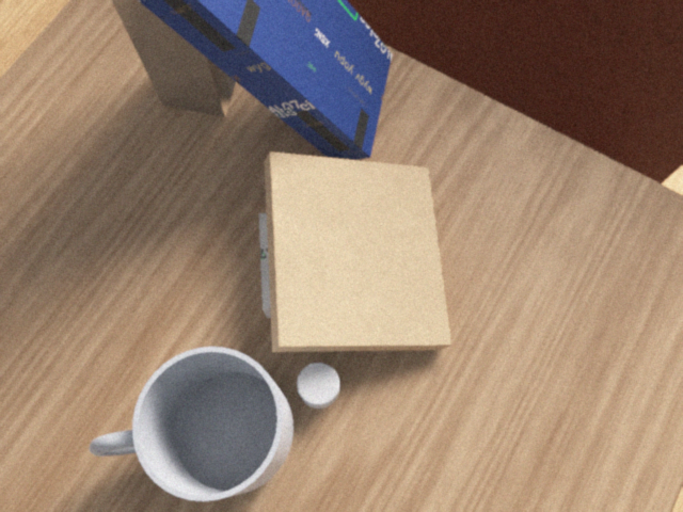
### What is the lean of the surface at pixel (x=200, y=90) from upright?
About 0°.

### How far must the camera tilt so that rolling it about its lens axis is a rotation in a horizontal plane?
About 18°.

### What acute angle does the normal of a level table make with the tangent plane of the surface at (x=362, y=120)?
About 35°.

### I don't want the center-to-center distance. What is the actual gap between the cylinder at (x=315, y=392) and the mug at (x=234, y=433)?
About 1.0 cm.

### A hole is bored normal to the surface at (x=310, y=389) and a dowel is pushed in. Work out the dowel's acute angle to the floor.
About 90°.

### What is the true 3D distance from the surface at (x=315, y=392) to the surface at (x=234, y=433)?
About 6.6 cm.

